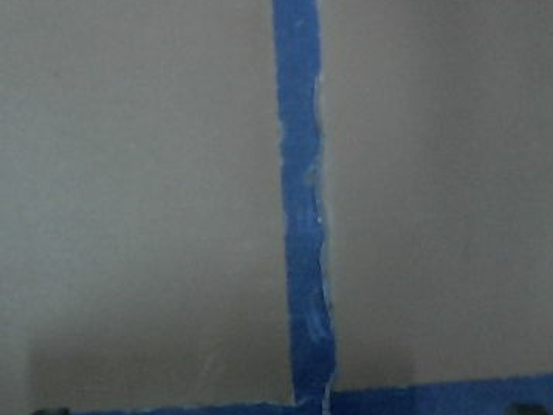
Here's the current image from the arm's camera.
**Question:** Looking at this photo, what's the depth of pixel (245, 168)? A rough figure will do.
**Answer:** Roughly 6 inches from the viewpoint.

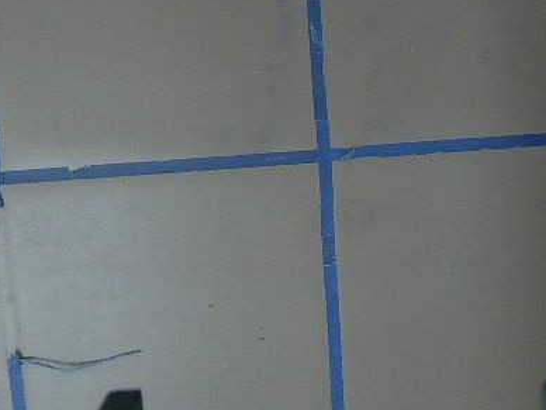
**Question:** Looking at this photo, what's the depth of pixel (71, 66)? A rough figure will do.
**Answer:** Roughly 19 inches from the viewpoint.

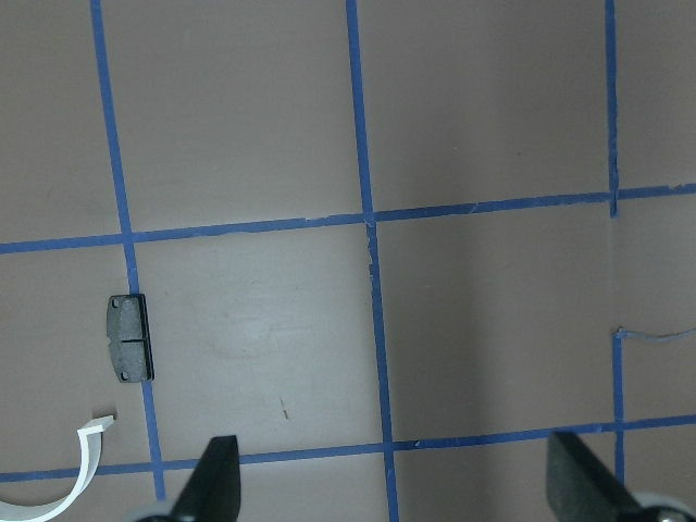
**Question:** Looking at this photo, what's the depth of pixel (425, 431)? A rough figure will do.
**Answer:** Roughly 21 inches from the viewpoint.

